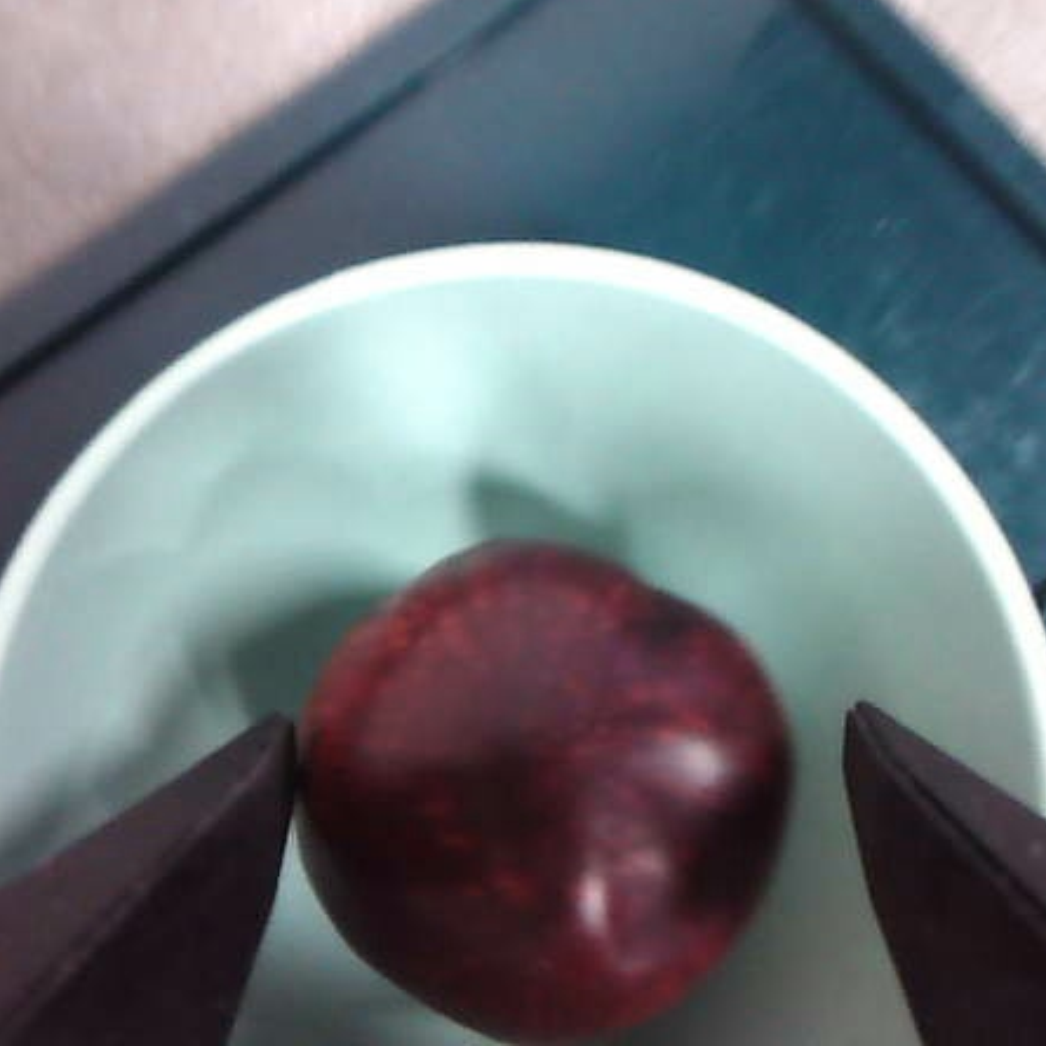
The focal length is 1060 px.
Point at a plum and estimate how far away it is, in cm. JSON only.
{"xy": [546, 788], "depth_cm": 9.7}
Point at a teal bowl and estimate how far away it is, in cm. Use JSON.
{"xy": [135, 527], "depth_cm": 12.9}
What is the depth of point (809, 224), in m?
0.199
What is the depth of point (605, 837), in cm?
9.6
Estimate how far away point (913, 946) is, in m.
0.104
